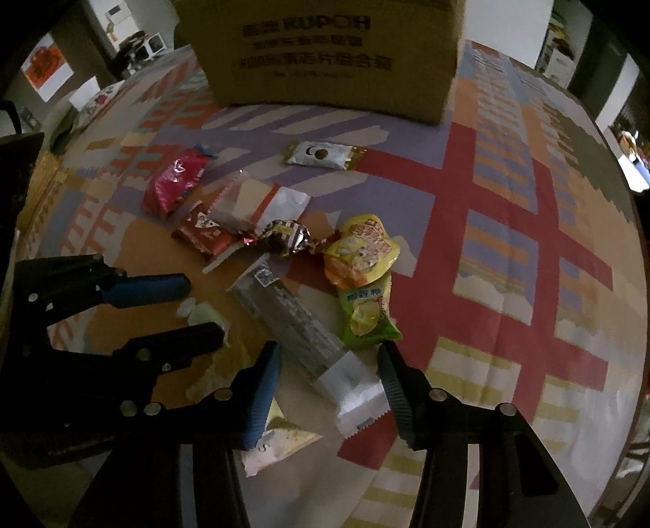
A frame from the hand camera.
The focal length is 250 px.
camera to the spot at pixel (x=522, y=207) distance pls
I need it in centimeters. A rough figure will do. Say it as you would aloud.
Fourteen centimetres

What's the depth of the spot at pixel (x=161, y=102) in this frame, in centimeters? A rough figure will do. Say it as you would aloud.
Twenty-six centimetres

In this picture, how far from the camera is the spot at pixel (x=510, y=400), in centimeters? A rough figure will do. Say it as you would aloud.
Eleven centimetres

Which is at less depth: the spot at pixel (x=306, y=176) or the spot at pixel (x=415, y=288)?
The spot at pixel (x=415, y=288)

